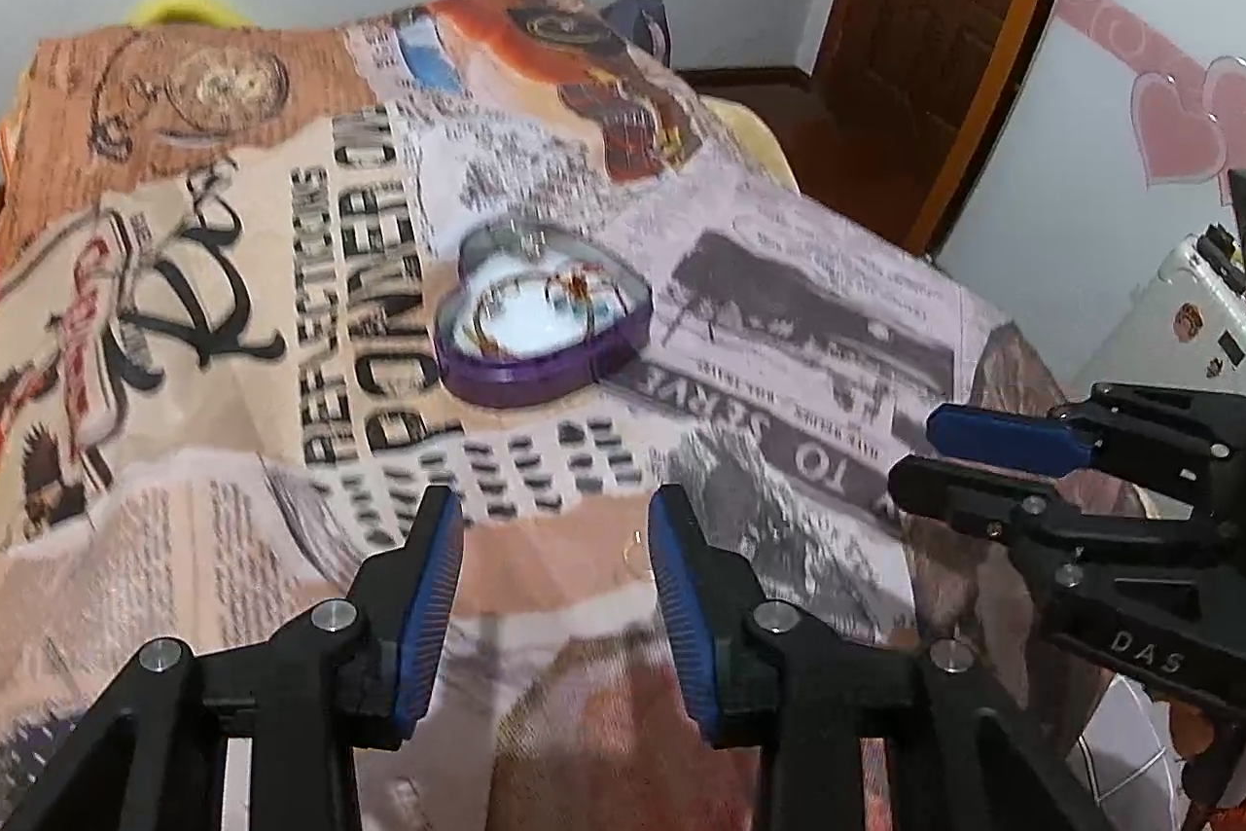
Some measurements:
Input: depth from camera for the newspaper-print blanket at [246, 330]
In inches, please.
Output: 10.8
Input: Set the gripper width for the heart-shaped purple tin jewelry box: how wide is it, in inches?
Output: 3.7
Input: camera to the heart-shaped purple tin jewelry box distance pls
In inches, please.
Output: 10.8
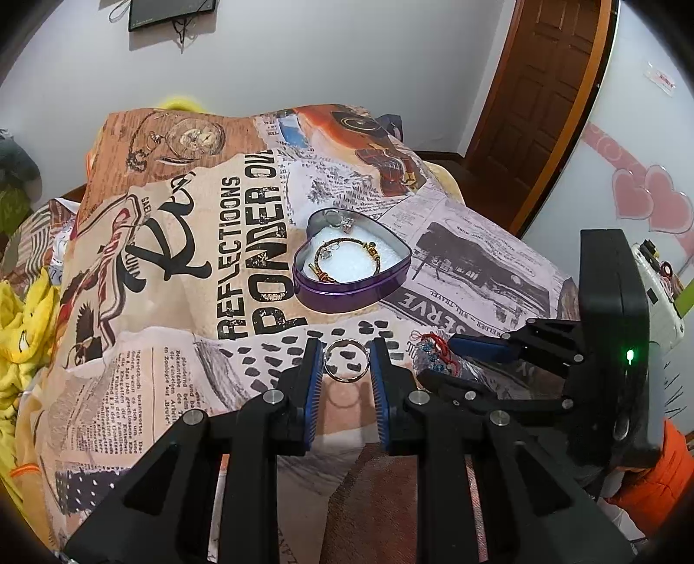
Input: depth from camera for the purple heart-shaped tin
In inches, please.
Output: 8.0
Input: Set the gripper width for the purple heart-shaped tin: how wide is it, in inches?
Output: 3.7
